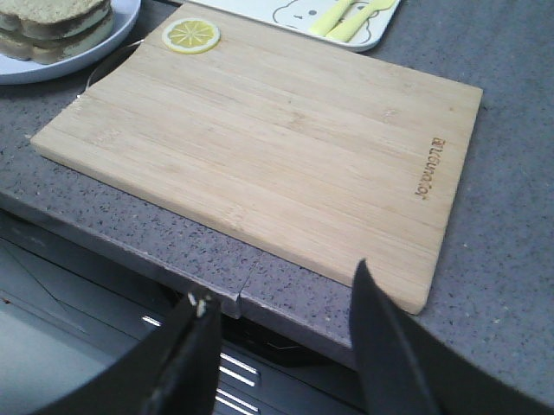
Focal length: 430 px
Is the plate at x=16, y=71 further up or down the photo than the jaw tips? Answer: up
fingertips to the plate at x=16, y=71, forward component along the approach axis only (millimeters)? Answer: approximately 303 mm
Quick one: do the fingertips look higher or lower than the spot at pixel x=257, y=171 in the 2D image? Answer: lower
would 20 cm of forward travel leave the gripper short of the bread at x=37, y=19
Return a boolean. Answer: true
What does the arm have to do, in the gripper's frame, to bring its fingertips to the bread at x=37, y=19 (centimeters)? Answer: 22.4 cm left, 8.6 cm up, 32.9 cm forward
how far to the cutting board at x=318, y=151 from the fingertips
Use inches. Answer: approximately 9.7 in
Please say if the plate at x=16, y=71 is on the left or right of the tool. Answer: left
